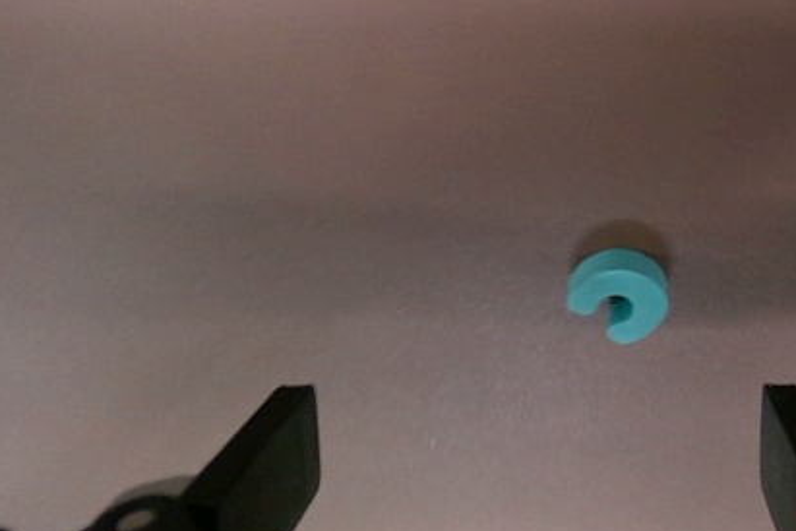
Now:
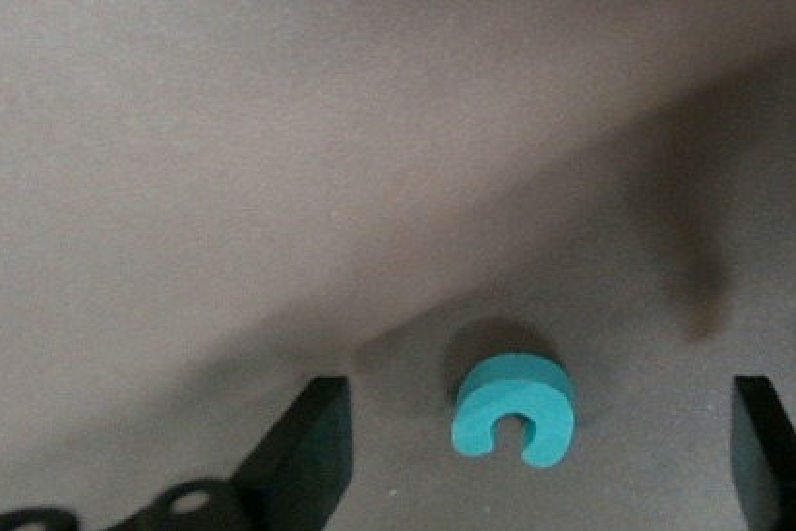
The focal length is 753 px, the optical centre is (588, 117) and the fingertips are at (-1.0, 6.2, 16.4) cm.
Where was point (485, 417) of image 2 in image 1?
[598, 290]
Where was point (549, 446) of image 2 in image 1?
[634, 329]
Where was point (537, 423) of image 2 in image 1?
[634, 310]
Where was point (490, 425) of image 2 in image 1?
[600, 298]
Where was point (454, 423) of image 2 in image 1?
[573, 284]
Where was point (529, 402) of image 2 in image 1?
[638, 293]
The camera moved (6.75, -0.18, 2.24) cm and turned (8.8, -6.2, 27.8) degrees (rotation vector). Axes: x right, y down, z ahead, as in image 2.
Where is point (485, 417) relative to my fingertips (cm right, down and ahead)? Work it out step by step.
Match in image 1: (598, 290)
Lens distortion: small
With the camera's turn undone = (598, 290) rotated by (-8.8, 6.2, -27.8) degrees = (793, 369)
Disparity in x = 793 - 485 = 308 px
Pixels from centre = 793 - 588 = 205 px
Depth = (focal length · move right - pixels from centre · move ahead) / disparity = (753 · 6.75 - 205 · 2.24) / 308 = (5082.75 - 459.2) / 308 = 4623.55 / 308 = 15.0 cm
Right of the camera = (x - centre x) · depth / focal length = (485 - 588) · 15.0 / 753 = -2.1 cm
Down from the camera = (y - centre y) · depth / focal length = (417 - 117) · 15.0 / 753 = 6.0 cm
From the fingertips = (right, down, depth) - fingertips = (-2.1, 6.0, 15.0) - (-1.0, 6.2, 16.4) = (-1.1, -0.2, -1.4) cm
Would the fingertips close on that exact spot? yes
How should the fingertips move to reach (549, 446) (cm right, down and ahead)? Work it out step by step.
Match in image 1: (634, 329)
Lens distortion: small
With the camera's turn undone = (634, 329) rotated by (-8.8, 6.2, -27.8) degrees = (848, 391)
Disparity in x = 848 - 549 = 299 px
Pixels from centre = 848 - 588 = 260 px
Depth = (focal length · move right - pixels from centre · move ahead) / disparity = (753 · 6.75 - 260 · 2.24) / 299 = (5082.75 - 582.4) / 299 = 4500.35 / 299 = 15.1 cm
Right of the camera = (x - centre x) · depth / focal length = (549 - 588) · 15.1 / 753 = -0.8 cm
Down from the camera = (y - centre y) · depth / focal length = (446 - 117) · 15.1 / 753 = 6.6 cm
From the fingertips = (right, down, depth) - fingertips = (-0.8, 6.6, 15.1) - (-1.0, 6.2, 16.4) = (0.2, 0.4, -1.3) cm
Would the fingertips close on that exact spot? yes
